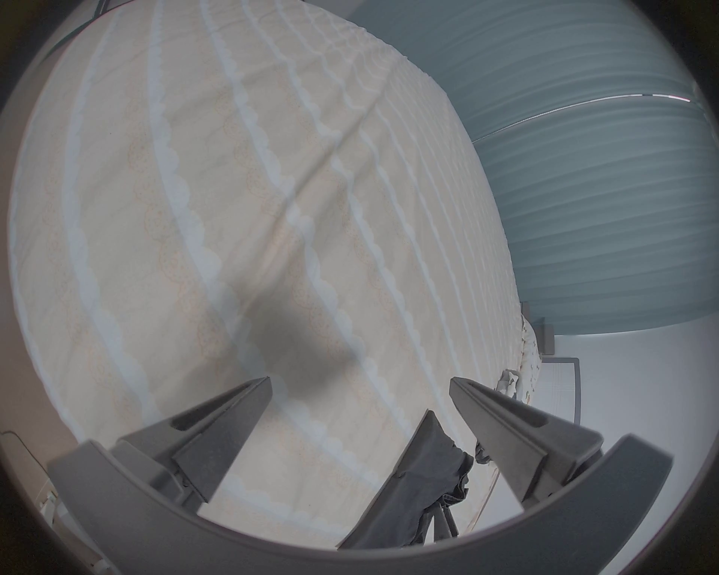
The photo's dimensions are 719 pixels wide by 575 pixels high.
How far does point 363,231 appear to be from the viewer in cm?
19.4

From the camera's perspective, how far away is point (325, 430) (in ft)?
0.466

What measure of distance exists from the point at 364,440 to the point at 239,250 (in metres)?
0.207

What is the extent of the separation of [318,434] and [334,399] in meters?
0.033

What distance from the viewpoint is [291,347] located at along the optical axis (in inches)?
5.28

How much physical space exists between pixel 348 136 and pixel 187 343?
0.816ft

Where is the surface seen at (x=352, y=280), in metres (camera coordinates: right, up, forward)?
(-0.006, 0.007, 0.180)

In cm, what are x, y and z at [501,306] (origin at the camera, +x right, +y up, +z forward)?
(53.3, -6.9, 62.6)

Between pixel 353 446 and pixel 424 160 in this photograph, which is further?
pixel 424 160

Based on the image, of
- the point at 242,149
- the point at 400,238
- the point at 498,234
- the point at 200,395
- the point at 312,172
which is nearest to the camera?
the point at 200,395

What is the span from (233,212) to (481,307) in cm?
52.0

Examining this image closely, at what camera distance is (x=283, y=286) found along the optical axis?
13.3 cm

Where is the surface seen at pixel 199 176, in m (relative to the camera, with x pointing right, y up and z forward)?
(-0.107, 0.074, 0.096)

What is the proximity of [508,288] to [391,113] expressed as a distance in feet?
2.929

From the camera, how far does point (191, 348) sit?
0.089 m

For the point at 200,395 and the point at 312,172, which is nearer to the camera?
the point at 200,395

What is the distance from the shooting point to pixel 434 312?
10.76 inches

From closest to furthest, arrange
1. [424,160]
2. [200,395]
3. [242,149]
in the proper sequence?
[200,395], [242,149], [424,160]

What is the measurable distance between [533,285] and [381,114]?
5.494 ft

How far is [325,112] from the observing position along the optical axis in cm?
17.1

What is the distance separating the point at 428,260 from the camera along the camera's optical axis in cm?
27.5

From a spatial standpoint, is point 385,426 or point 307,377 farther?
point 385,426

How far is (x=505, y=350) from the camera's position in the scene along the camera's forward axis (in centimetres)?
63.6
